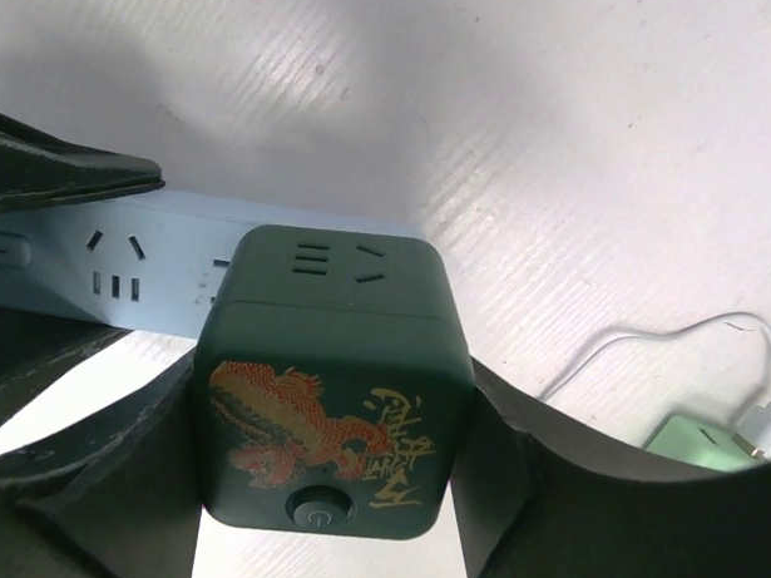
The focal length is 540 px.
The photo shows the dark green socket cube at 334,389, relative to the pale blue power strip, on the right.
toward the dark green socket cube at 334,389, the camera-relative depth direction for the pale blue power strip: closer
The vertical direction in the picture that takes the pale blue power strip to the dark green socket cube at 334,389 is down.
